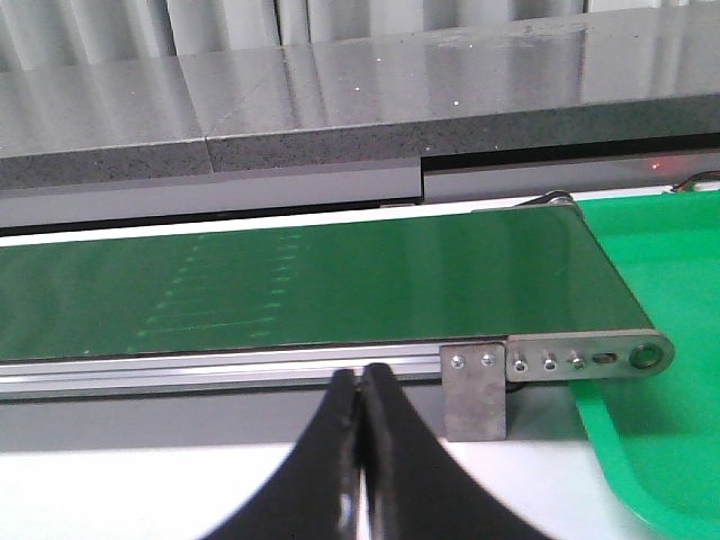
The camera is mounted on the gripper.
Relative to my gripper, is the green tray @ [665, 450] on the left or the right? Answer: Right
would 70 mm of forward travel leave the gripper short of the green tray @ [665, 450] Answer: Yes
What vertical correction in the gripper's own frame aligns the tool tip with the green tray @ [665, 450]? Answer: Down by 129 mm
